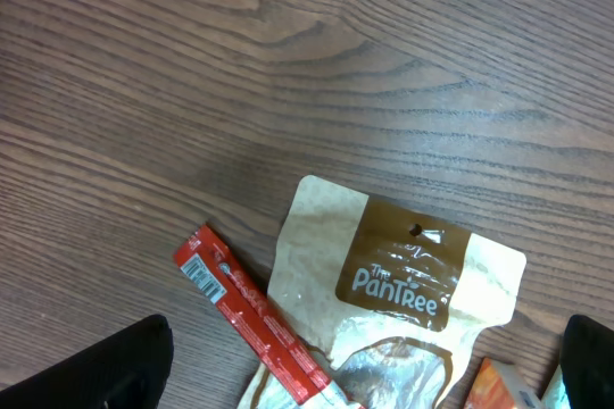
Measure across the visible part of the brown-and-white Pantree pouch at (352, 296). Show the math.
Real span ~ 13.6 cm
Opposite edges: (274, 269), (475, 338)
Span in the image = sqrt((475 - 274)**2 + (338 - 269)**2) = 213 px
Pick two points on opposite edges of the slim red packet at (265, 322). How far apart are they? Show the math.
Real span ~ 2.8 cm
Opposite edges: (245, 340), (278, 312)
Span in the image = sqrt((278 - 245)**2 + (340 - 312)**2) = 43 px
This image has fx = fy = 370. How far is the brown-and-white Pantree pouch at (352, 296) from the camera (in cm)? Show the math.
Distance = focal length * real span / span in the image = 370 * 13.6 / 213 = 23.6 cm
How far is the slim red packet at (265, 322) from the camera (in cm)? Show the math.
Distance = focal length * real span / span in the image = 370 * 2.8 / 43 = 24.1 cm
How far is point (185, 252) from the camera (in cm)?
23.5
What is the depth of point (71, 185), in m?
0.23
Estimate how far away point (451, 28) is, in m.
0.22
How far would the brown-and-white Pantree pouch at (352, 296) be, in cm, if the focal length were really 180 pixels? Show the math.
Distance = focal length * real span / span in the image = 180 * 13.6 / 213 = 11.5 cm
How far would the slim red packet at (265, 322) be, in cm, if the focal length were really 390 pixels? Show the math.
Distance = focal length * real span / span in the image = 390 * 2.8 / 43 = 25.4 cm
